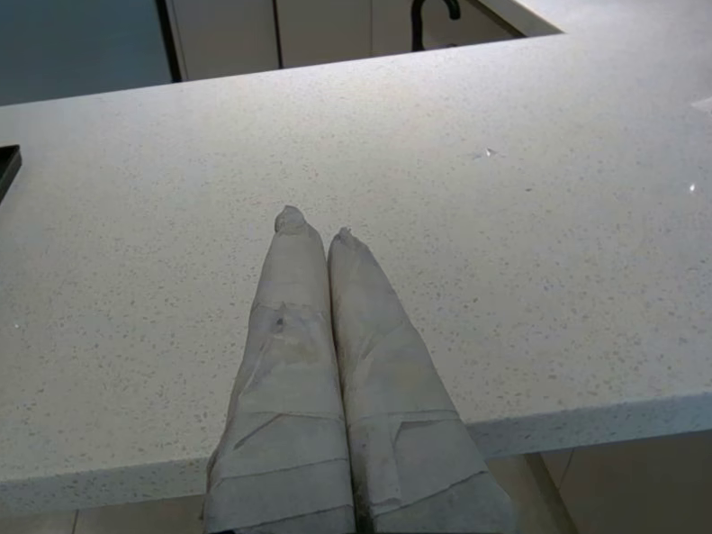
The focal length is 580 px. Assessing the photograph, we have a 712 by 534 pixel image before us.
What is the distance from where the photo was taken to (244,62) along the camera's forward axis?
195.5cm

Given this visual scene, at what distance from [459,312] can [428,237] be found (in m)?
0.090

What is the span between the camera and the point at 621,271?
1.477 feet

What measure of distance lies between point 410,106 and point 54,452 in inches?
20.49

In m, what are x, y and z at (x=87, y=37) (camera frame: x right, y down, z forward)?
(-0.825, -0.709, 1.730)

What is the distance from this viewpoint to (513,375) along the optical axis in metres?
0.373

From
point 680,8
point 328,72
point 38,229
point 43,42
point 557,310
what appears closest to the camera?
point 557,310

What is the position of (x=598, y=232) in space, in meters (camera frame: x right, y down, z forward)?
(0.187, -0.026, 0.487)

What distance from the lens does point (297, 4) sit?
6.122 feet

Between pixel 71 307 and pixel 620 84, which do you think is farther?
pixel 620 84

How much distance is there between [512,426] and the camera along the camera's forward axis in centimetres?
35.3

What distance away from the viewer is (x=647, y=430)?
372mm

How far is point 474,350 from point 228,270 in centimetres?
19.5

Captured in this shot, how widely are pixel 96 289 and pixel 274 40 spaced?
1677 mm

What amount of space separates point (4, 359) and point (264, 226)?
0.229 metres

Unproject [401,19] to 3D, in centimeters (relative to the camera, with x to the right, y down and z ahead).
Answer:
(12.5, -72.6, 177.9)

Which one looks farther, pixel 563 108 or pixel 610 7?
pixel 610 7

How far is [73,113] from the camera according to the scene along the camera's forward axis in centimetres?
71.2

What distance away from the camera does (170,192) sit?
0.550m

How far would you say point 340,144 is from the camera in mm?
616

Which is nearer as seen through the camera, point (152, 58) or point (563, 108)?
point (563, 108)

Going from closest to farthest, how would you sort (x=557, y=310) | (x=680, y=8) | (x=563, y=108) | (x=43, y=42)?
(x=557, y=310)
(x=563, y=108)
(x=680, y=8)
(x=43, y=42)

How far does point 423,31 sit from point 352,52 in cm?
85.6
